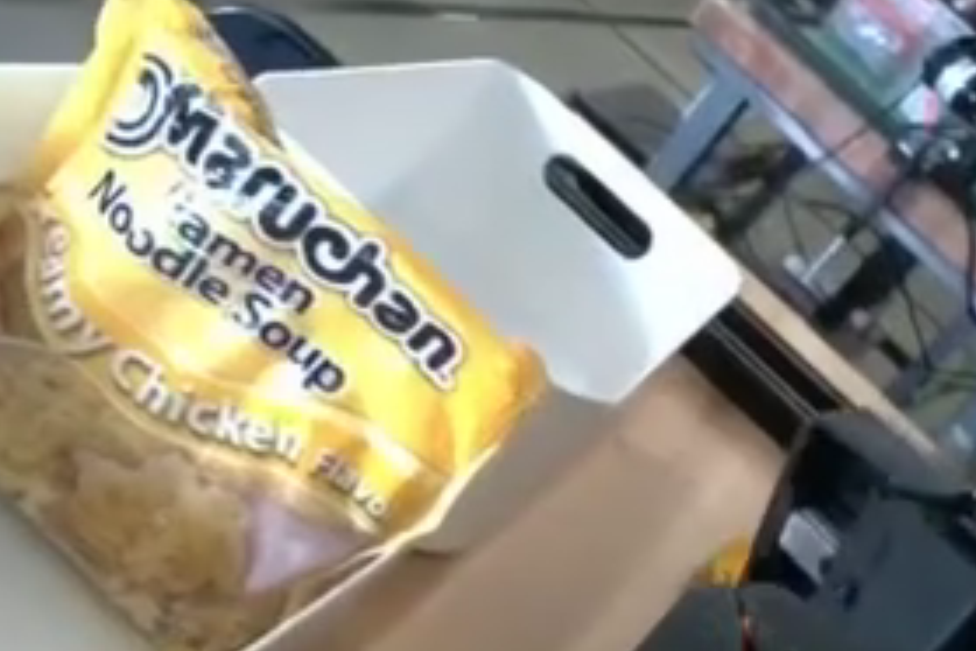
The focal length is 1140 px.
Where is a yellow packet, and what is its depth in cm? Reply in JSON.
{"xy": [218, 330], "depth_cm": 23.5}
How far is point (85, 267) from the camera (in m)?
0.232
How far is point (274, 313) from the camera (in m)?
0.235
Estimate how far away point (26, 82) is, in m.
0.251
